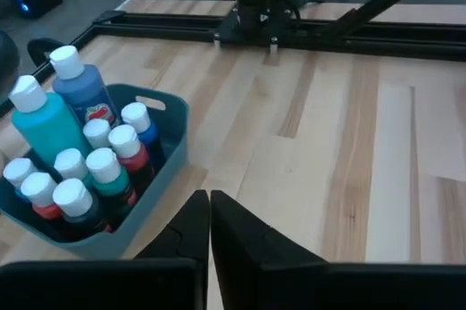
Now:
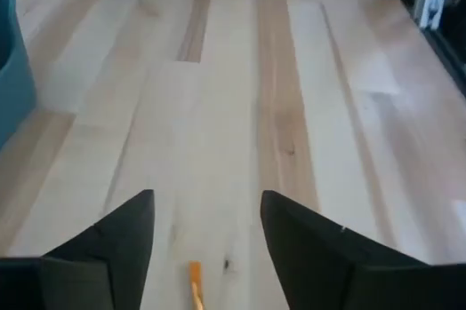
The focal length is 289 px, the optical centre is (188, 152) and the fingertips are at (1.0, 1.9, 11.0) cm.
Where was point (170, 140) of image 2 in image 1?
[266, 196]
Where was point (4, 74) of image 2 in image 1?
[177, 150]
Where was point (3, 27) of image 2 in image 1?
[181, 120]
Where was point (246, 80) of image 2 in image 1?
[328, 157]
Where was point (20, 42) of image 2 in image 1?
[187, 128]
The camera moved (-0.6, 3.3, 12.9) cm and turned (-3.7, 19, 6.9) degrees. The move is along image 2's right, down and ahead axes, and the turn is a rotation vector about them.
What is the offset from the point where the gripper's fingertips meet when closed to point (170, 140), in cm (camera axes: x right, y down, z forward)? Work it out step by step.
Match in image 1: (266, 196)
Lens distortion: small
With the camera's turn undone = (266, 196) rotated by (3.7, -19, -6.9) degrees = (172, 172)
Shift in y = 172 - 140 = 32 px
Pixels from centre = 172 - 152 = 20 px
Depth = (focal length * move down - pixels from centre * move ahead) / shift = (289 * 3.3 - 20 * 12.9) / 32 = (953.7 - 258) / 32 = 695.7 / 32 = 21.7 cm
Right of the camera = (x - centre x) * depth / focal length = (170 - 188) * 21.7 / 289 = -1.4 cm
Down from the camera = (y - centre y) * depth / focal length = (140 - 152) * 21.7 / 289 = -0.9 cm
Offset = (right, down, depth) - fingertips = (-1.4, -0.9, 21.7) - (1.0, 1.9, 11.0) = (-2.4, -2.8, 10.7) cm
Is that point where the fingertips would close? no
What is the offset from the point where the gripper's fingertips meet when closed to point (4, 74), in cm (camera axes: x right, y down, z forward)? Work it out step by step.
Match in image 1: (177, 150)
Lens distortion: small
With the camera's turn undone = (177, 150) rotated by (3.7, -19, -6.9) degrees = (75, 138)
Shift in x = 75 - 4 = 71 px
Pixels from centre = 75 - 188 = -113 px
Depth = (focal length * move right - pixels from centre * move ahead) / shift = (289 * (-0.6) - (-113) * 12.9) / 71 = (-173.4 - (-1457.7)) / 71 = 1284.3 / 71 = 18.1 cm
Right of the camera ~ -11.7 cm
Down from the camera ~ -5.0 cm
Offset = (right, down, depth) - fingertips = (-11.7, -5.0, 18.1) - (1.0, 1.9, 11.0) = (-12.7, -6.9, 7.1) cm
Is that point where the fingertips would close? no
